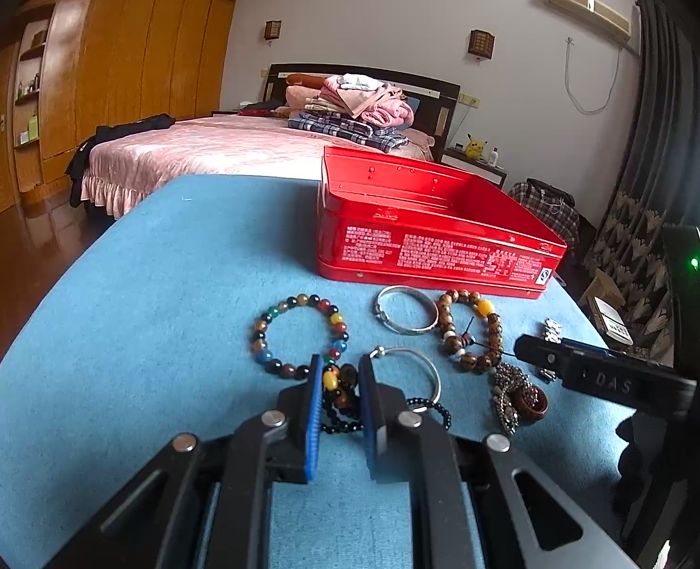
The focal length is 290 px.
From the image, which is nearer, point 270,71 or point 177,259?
point 177,259

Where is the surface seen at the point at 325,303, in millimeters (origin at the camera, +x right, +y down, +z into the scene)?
(-17, 13, 198)

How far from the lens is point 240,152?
0.748 metres

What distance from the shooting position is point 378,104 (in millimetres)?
1194

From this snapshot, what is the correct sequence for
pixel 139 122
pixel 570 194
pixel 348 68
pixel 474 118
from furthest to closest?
pixel 348 68, pixel 474 118, pixel 570 194, pixel 139 122

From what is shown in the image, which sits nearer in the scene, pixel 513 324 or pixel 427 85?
pixel 513 324

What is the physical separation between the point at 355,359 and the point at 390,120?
137.8cm

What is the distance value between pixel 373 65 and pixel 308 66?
2.270 ft

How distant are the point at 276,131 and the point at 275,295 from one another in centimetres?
133.5

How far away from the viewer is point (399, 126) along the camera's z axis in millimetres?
1403

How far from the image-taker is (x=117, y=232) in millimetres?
238

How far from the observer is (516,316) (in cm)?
23.6

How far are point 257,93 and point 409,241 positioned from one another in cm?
346.4

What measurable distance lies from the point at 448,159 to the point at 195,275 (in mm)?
2068

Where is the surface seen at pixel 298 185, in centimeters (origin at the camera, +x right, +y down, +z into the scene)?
(-7.8, -15.1, 41.7)

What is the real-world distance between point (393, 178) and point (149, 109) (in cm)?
329.7

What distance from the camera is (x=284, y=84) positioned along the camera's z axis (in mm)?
2458

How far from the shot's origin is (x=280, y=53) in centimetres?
232.5

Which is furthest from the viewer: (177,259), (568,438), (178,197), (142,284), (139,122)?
(139,122)

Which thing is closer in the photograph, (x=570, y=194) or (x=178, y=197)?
(x=178, y=197)

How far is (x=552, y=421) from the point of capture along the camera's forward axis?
14.5 centimetres

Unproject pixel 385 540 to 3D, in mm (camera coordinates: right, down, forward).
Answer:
(16, 108, 86)

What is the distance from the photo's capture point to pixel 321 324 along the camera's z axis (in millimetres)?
188
